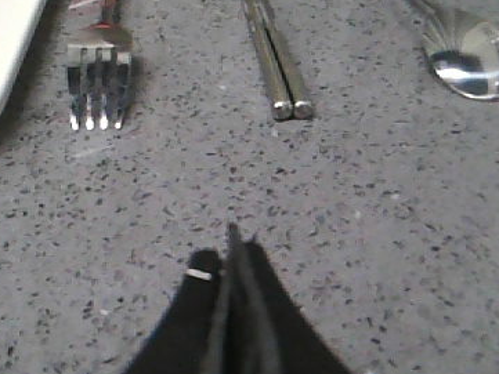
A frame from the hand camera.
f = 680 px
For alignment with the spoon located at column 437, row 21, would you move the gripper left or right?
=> Right
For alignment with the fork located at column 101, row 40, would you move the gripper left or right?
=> Left
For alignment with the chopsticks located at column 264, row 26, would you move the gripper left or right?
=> Right
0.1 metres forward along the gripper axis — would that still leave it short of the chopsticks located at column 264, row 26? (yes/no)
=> Yes
